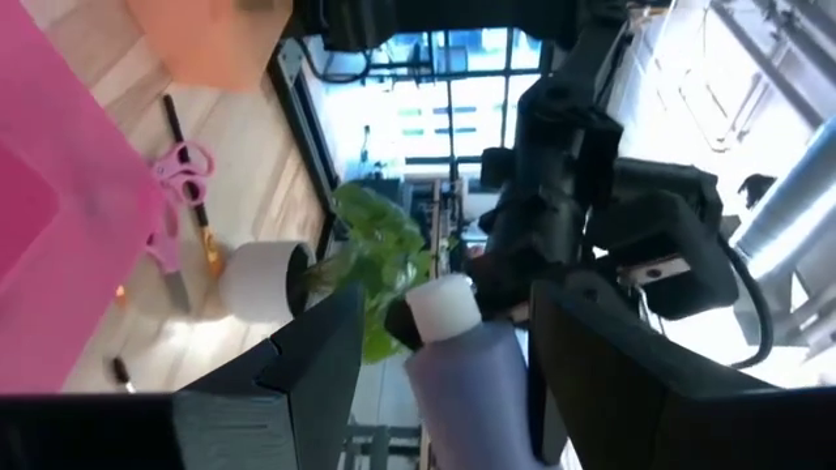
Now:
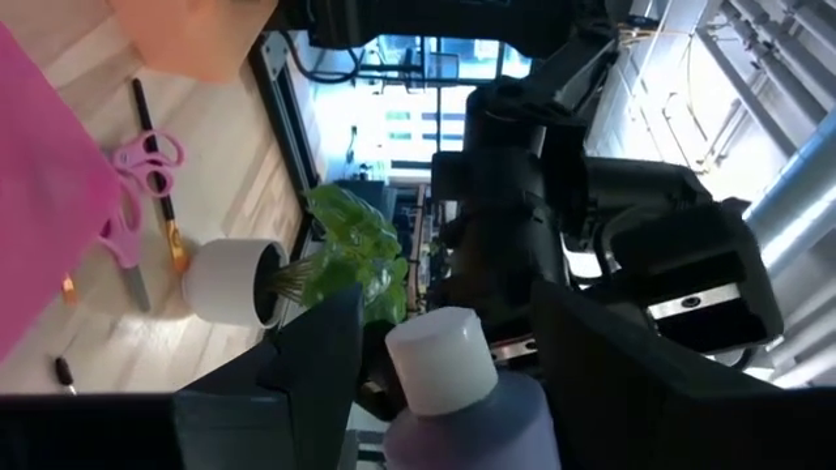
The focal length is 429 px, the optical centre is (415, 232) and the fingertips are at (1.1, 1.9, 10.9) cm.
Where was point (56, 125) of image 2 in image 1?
[107, 144]
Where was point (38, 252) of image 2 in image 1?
[96, 262]
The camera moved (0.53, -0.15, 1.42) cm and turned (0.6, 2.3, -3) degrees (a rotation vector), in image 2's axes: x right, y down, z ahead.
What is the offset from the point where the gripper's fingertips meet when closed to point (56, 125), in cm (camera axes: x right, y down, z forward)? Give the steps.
Same point in image 1: (107, 144)
Lens distortion: small
Without the rotation = (107, 144) rotated by (-0.6, -2.3, 3) degrees = (86, 129)
Parallax in x = 86 - 56 = 30 px
Pixels from centre = 86 - 415 = -329 px
Depth = (focal length * move right - pixels from centre * move ahead) / parallax = (429 * 0.53 - (-329) * 1.42) / 30 = (227.37 - (-467.18)) / 30 = 694.55 / 30 = 23.2 cm
Right of the camera ≈ -19.7 cm
Down from the camera ≈ -5.8 cm
From the fingertips = (right, down, depth) - fingertips = (-19.7, -5.8, 23.2) - (1.1, 1.9, 10.9) = (-20.8, -7.7, 12.3) cm
Would closing now pinch that exact spot? no
